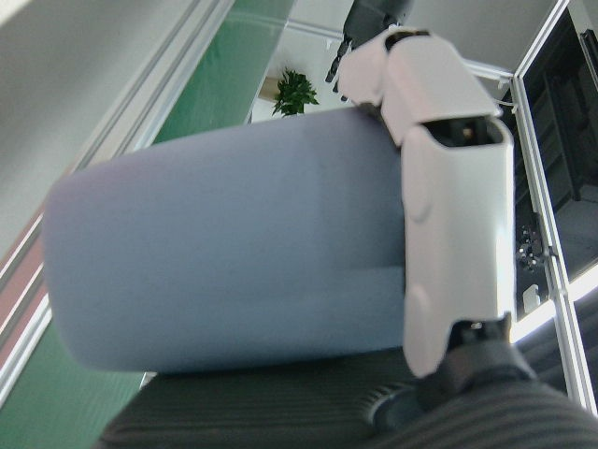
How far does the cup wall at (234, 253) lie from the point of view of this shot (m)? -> 0.129
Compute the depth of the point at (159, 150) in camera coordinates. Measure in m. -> 0.152
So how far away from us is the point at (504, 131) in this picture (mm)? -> 90
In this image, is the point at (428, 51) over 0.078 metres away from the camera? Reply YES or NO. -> YES.
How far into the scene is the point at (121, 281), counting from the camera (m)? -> 0.137
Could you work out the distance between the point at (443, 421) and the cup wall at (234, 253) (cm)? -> 7.1
